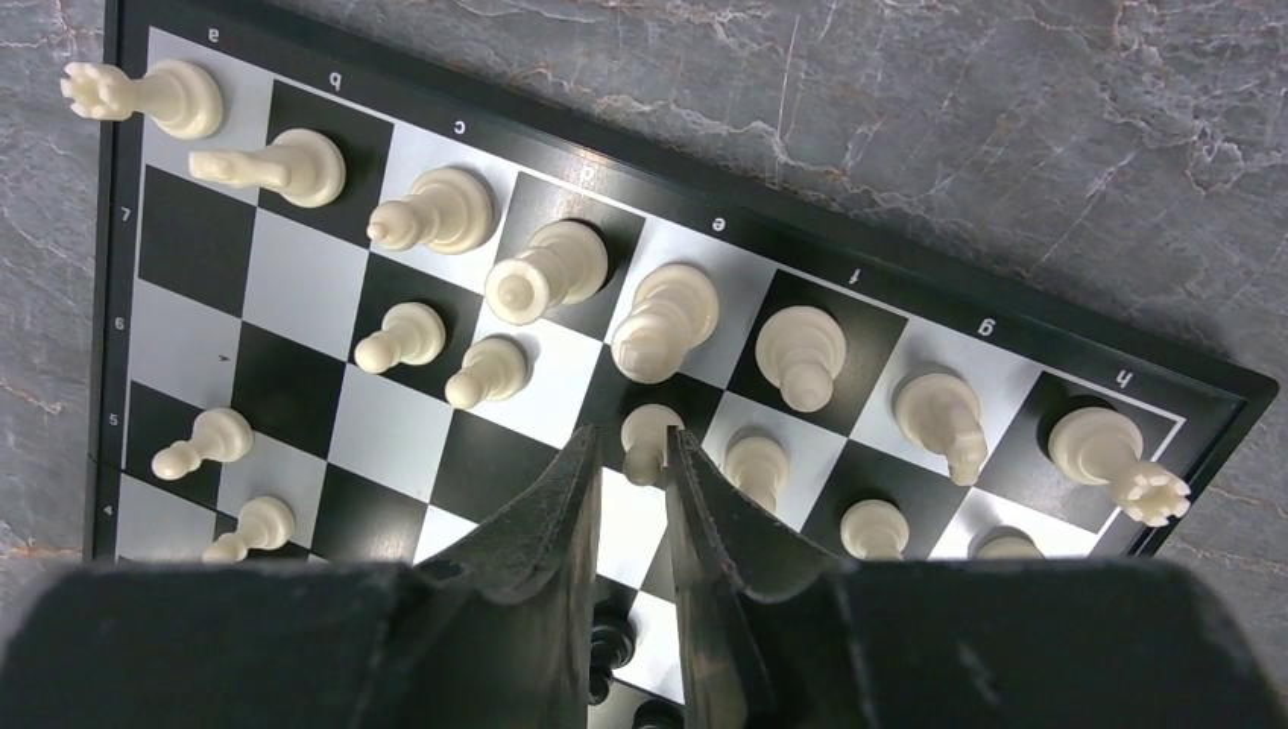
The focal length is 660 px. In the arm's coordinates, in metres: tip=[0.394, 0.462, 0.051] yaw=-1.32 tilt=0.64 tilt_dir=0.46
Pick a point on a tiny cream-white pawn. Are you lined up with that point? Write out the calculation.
Tiny cream-white pawn: pixel (650, 433)
Where the gripper would land if lowered vertically: (641, 422)
Gap right in the picture ≈ 0.002 m
Gap up in the picture ≈ -0.003 m
Picture right, in the arm's axes = (cos(yaw), sin(yaw)) = (cos(-1.32), sin(-1.32)) = (0.248, -0.969)
Picture up, in the arm's axes = (-sin(yaw), cos(yaw)) = (0.969, 0.248)
Move = gap right × picture right + gap up × picture up = 0.002 × (0.248, -0.969) + (-0.003) × (0.969, 0.248) = (-0.002, -0.003) m
Goal = tip + move = (0.394, 0.462) + (-0.002, -0.003) = (0.392, 0.459) m
Length of the move = √((-0.002)² + (-0.003)²) = 0.004 m
Lined up (within 0.02 m)? 0.004 < 0.02, so yes
